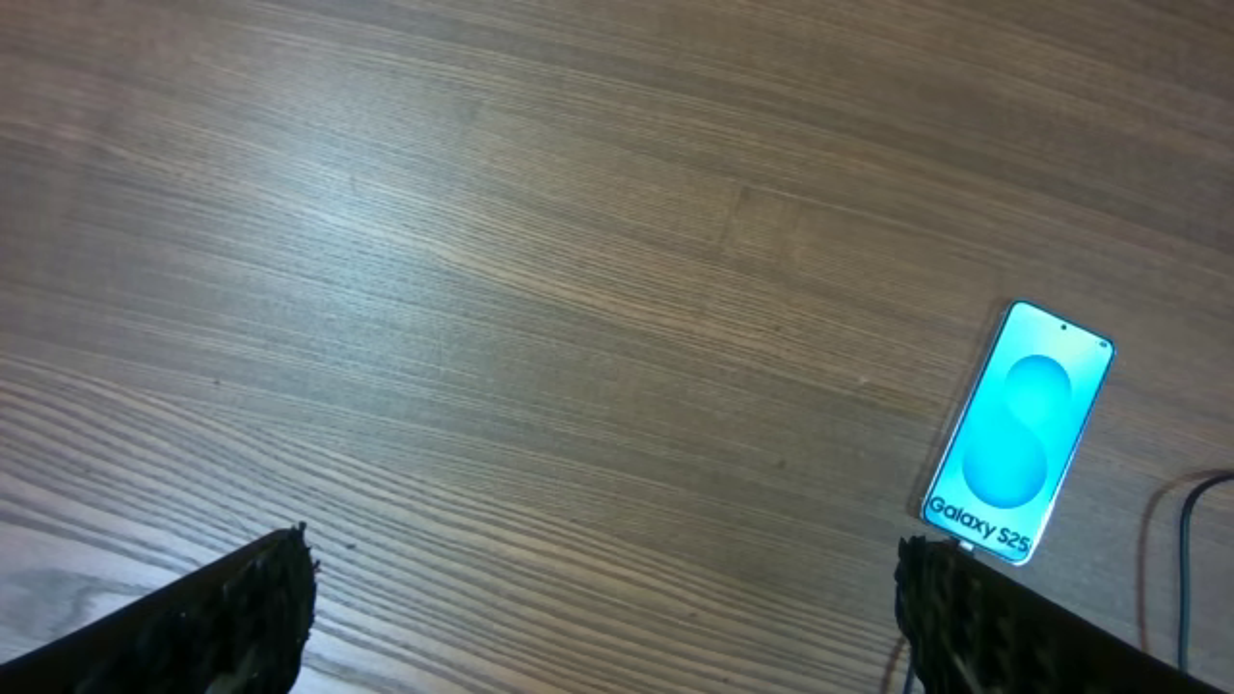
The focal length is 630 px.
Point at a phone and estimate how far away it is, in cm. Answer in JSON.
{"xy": [1022, 421], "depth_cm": 37.2}
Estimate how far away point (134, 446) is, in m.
0.362
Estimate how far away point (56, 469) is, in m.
0.360
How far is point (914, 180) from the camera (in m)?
0.383
